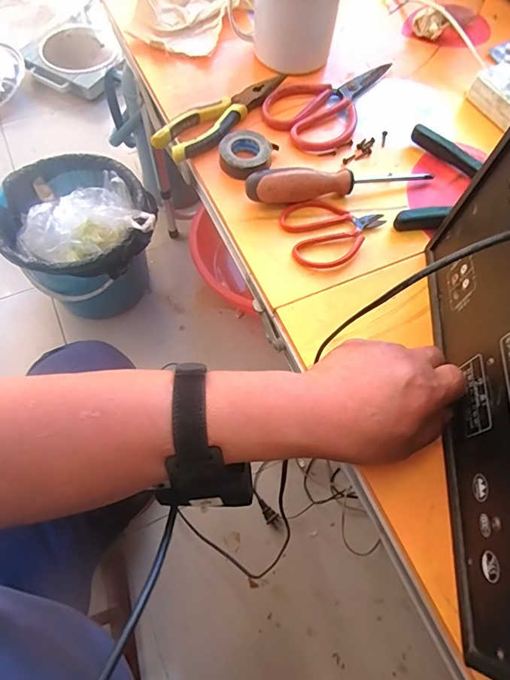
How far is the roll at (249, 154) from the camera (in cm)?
45.3
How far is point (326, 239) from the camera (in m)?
0.419
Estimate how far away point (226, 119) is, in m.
0.467
